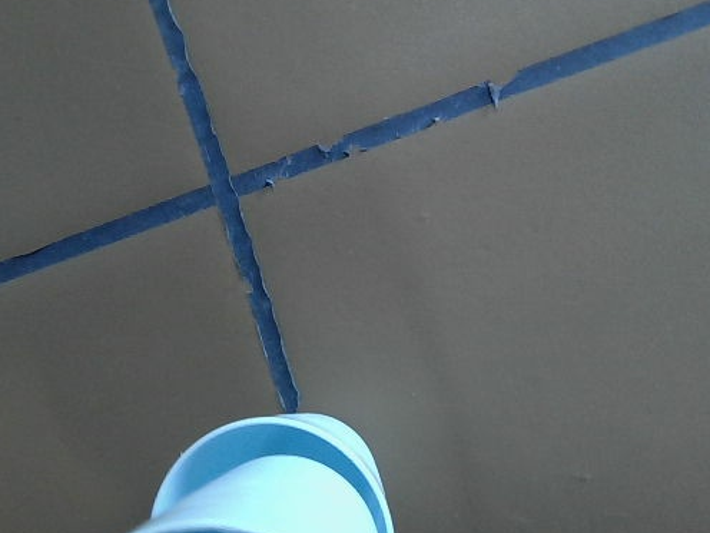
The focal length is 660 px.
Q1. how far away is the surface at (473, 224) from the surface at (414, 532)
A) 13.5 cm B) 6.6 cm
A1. A)

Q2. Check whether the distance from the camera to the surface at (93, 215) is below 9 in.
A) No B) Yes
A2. A)

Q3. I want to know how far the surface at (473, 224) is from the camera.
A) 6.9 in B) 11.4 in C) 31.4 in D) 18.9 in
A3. B)

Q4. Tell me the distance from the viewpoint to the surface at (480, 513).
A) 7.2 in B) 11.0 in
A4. B)

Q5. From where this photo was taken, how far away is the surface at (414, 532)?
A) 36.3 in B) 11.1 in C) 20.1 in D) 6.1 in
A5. B)

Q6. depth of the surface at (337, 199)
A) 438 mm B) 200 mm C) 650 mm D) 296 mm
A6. D)

